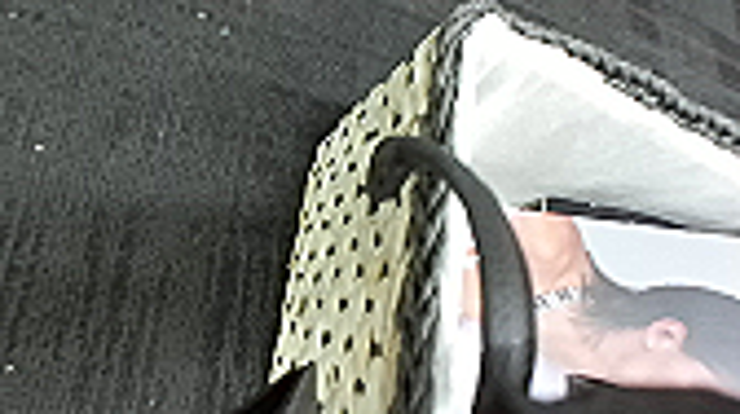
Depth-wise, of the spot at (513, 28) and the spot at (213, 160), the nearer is the spot at (513, 28).
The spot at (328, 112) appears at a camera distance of 13.1in.
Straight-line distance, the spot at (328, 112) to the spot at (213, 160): 4.1in.
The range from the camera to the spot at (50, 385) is 8.6in.
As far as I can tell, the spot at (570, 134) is 9.6in from the camera.
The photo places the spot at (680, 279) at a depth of 9.5in.
